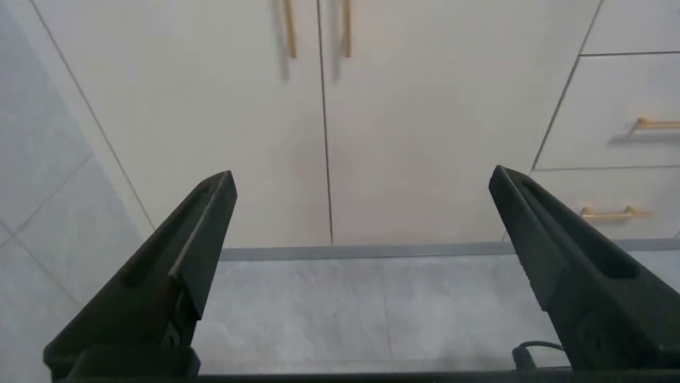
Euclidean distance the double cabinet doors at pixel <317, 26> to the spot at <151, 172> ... 39.6 cm
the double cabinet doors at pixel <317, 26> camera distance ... 47.4 cm
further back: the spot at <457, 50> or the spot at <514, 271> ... the spot at <514, 271>
